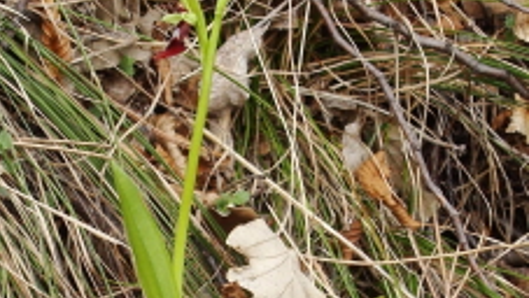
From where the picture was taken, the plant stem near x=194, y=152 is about 19.8 inches away.
